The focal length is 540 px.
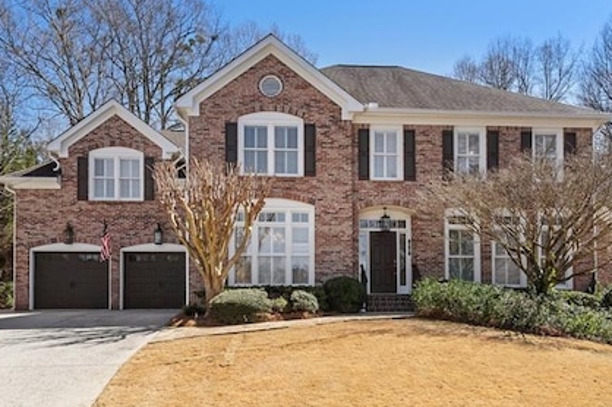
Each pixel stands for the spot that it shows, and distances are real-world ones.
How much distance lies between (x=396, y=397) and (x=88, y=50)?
2667cm

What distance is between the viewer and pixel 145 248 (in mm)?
17740

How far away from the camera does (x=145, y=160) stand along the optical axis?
58.8 feet

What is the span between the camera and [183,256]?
59.2 feet

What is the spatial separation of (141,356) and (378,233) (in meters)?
9.86

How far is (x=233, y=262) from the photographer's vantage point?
14.3m

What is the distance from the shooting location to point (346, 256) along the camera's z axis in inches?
660

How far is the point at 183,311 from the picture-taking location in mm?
14436

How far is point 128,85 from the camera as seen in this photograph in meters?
29.3

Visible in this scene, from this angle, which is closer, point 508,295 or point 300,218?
point 508,295

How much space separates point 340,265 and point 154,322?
5888mm

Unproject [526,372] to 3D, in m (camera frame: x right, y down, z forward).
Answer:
(3.36, 2.58, 8.06)

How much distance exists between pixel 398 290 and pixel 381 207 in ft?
9.11

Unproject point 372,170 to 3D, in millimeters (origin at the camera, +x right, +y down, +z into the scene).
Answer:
(2133, -1037, 17290)

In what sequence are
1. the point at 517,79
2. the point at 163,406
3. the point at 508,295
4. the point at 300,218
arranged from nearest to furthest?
the point at 163,406, the point at 508,295, the point at 300,218, the point at 517,79

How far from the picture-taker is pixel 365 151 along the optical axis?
17309 millimetres

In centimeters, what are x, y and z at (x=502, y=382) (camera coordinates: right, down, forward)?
(279, 255, 749)

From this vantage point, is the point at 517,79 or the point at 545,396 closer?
the point at 545,396

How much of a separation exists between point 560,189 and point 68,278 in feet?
49.3

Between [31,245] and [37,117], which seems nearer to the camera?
[31,245]

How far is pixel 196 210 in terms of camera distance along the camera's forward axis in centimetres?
1409

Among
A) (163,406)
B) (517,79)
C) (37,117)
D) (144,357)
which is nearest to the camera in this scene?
(163,406)

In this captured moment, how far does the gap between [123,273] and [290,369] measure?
1123cm
